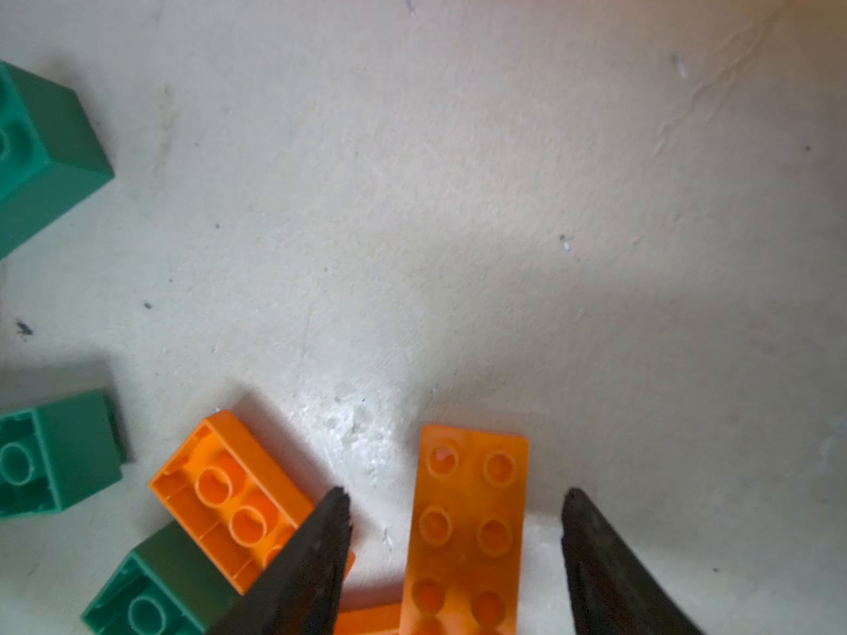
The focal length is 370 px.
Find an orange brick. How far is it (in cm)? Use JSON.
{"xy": [470, 488], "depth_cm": 10.6}
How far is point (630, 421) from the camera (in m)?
0.110
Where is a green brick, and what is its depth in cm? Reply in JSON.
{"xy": [23, 163], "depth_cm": 10.9}
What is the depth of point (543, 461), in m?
0.116
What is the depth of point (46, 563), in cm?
14.6
